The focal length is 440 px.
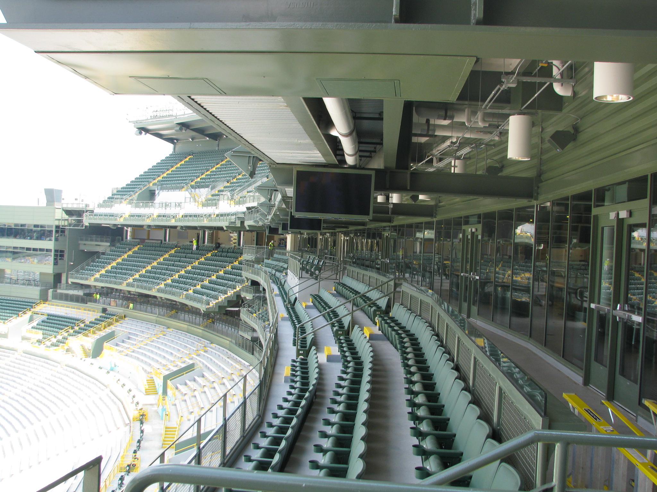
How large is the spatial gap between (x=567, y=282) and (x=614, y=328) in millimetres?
1209

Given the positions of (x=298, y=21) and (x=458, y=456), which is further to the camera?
(x=458, y=456)

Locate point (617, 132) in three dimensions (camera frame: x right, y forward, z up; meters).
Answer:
(3.11, 4.76, 1.23)

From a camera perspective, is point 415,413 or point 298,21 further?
point 415,413

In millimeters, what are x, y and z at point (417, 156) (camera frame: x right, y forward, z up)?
(2067, 10203, 2082)

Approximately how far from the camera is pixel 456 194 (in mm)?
6914

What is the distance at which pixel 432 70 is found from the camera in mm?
2033

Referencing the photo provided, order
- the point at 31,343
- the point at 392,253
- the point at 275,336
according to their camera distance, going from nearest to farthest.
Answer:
the point at 275,336 → the point at 392,253 → the point at 31,343

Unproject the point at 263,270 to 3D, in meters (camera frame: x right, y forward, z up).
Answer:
(-3.23, 21.84, -1.23)

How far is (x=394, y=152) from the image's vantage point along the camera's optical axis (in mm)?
5926

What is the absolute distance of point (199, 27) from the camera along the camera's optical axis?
73.0 inches

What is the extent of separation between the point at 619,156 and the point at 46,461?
17957 millimetres

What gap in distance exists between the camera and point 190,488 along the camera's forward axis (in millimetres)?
3297

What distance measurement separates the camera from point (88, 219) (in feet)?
120

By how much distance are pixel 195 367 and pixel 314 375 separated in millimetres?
13719

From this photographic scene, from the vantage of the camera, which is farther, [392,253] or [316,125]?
[392,253]

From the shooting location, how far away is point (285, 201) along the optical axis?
11.3 metres

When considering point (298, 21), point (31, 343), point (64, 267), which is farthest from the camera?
point (64, 267)

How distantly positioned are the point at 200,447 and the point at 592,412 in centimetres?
349

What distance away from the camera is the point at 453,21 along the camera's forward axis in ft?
6.12

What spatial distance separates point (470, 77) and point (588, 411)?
4.04 meters

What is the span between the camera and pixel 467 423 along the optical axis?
3.59 m

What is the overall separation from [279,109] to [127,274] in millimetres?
33330
